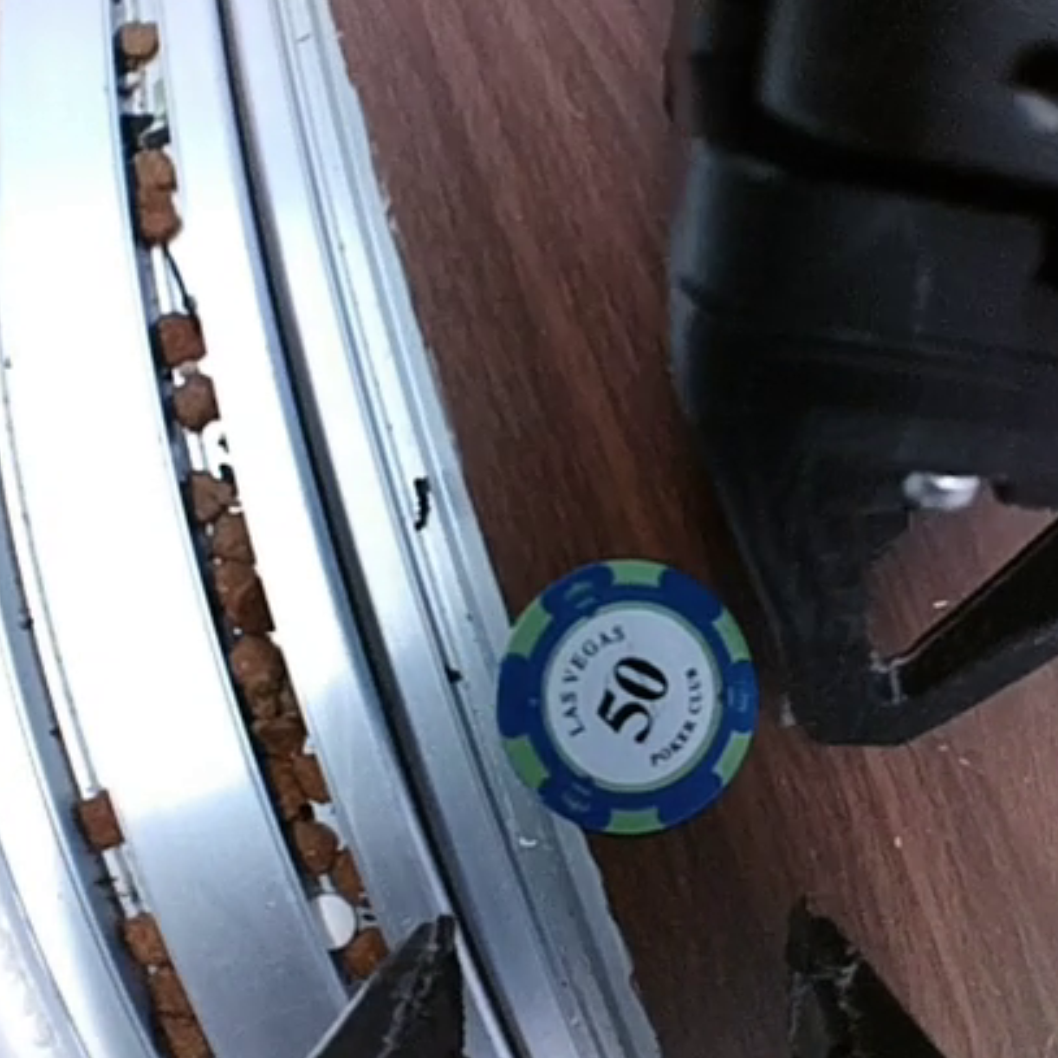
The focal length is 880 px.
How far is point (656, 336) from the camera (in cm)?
14.1
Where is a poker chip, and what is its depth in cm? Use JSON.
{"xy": [630, 692], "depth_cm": 12.4}
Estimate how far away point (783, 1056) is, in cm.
12.4
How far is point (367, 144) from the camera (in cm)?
13.1
